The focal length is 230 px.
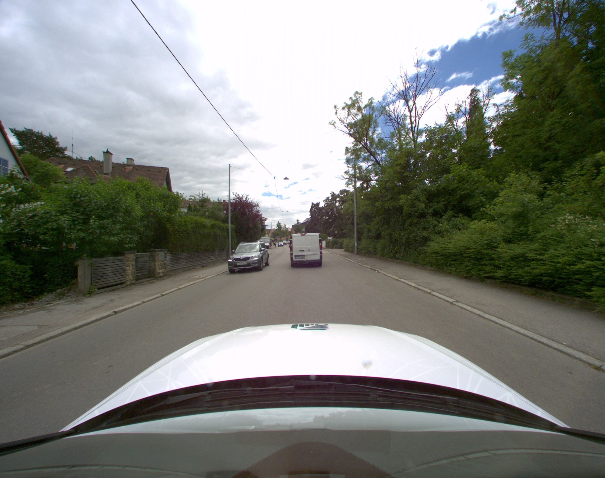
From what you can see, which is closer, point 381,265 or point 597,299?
point 597,299

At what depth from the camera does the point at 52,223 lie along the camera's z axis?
6.05 meters

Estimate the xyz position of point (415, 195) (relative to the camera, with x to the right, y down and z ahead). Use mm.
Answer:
(5546, -2125, 11551)

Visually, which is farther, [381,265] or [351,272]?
[381,265]

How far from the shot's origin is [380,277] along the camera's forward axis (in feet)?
29.6

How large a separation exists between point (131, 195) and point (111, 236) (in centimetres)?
202

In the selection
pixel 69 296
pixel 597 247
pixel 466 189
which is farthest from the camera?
pixel 466 189

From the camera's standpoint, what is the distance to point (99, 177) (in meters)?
8.02

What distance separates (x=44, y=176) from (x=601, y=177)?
2867 centimetres

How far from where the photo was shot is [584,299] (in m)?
4.54

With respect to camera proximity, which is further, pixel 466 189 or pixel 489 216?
pixel 466 189

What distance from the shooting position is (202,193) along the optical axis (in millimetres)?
27024

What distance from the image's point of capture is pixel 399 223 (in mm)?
13222

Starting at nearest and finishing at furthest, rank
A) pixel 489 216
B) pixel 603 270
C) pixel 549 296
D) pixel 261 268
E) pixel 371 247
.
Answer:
1. pixel 603 270
2. pixel 549 296
3. pixel 489 216
4. pixel 261 268
5. pixel 371 247

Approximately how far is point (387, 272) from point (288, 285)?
4.94m

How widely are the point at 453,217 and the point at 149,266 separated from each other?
47.6ft

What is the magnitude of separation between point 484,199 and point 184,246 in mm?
15185

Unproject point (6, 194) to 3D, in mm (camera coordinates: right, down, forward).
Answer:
(-7786, -1105, 5863)

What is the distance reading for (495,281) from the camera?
6678mm

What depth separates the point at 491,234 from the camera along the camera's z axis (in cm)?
677

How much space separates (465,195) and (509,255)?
6007 mm

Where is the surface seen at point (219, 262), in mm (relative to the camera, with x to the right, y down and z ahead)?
(-6643, 1878, 17297)

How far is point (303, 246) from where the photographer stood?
12468mm
